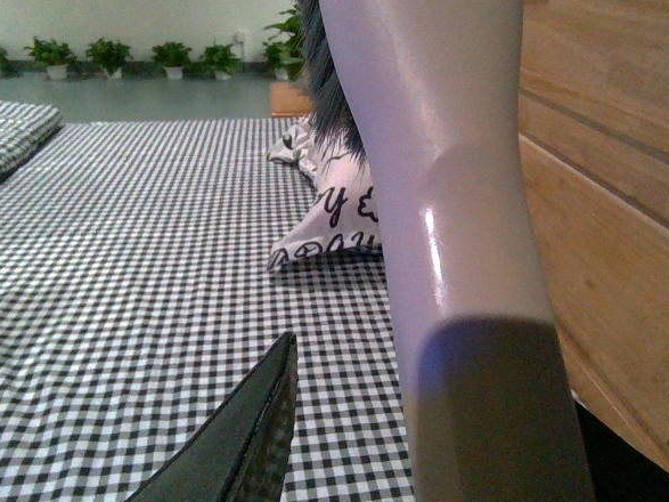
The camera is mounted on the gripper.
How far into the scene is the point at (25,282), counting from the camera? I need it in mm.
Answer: Approximately 741 mm
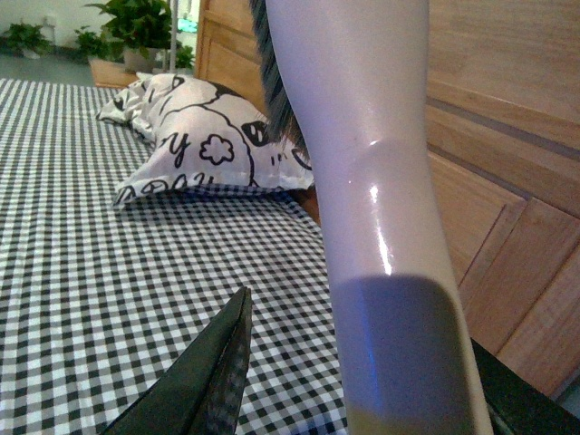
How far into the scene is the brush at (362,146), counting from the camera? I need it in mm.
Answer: Approximately 78 mm
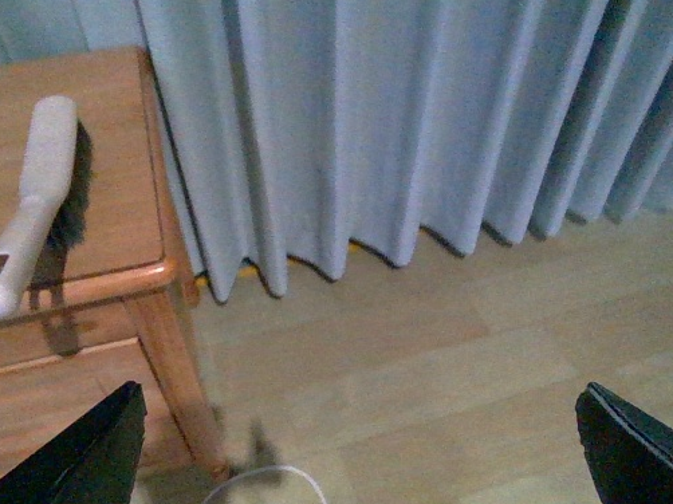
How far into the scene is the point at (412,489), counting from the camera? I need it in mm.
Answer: Approximately 792 mm
